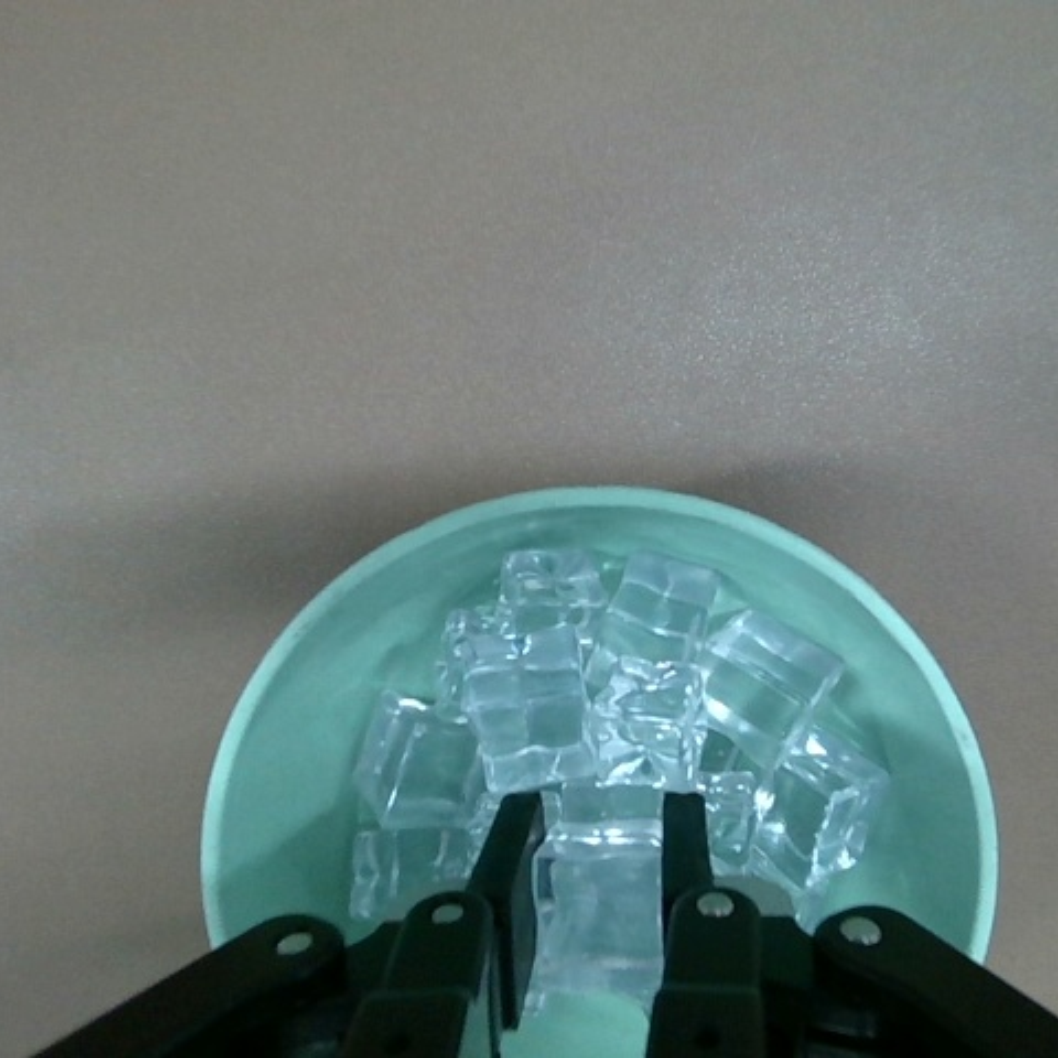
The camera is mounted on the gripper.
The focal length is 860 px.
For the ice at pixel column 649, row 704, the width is 0.9 inches.
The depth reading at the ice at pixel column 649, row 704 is 7.0 inches.
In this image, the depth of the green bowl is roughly 6.1 inches.
